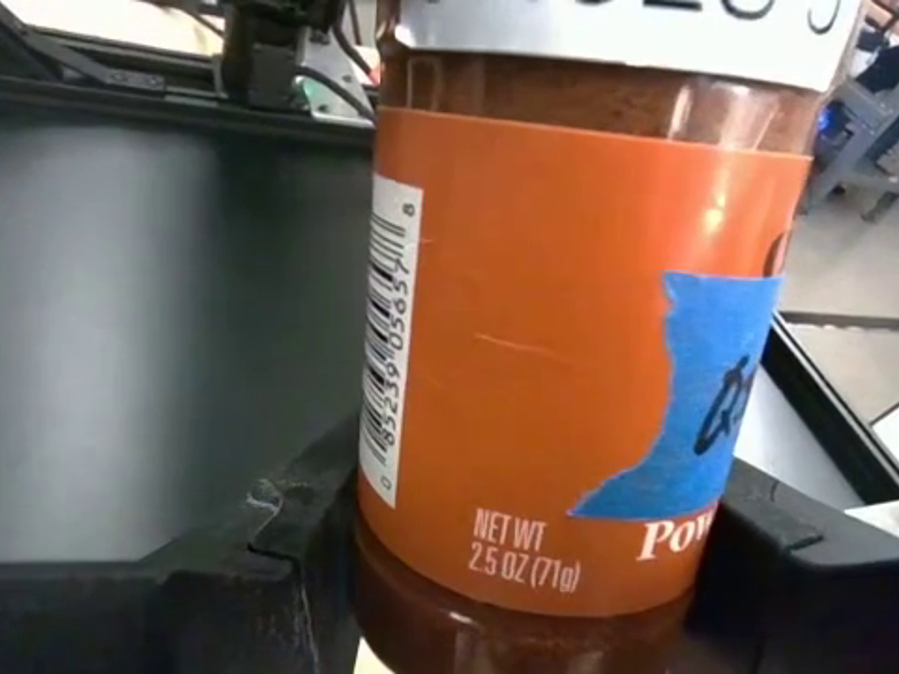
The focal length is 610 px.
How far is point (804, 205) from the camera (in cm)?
300.0
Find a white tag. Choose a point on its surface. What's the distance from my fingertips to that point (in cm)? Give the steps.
Where the fingertips would meet: pixel (510, 434), depth ≈ 10.9 cm
White tag: pixel (768, 40), depth ≈ 5.0 cm
Ahead = object depth - fingertip depth = 5.0 - 10.9 = -5.9 cm
Right of the fingertips ≈ 1.6 cm
Down from the fingertips ≈ -4.3 cm
Total distance = √(ahead² + right² + down²) = √((-5.9)² + 1.6² + (-4.3)²) = 7.5 cm
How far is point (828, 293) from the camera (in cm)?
250.1
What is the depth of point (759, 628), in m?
0.06
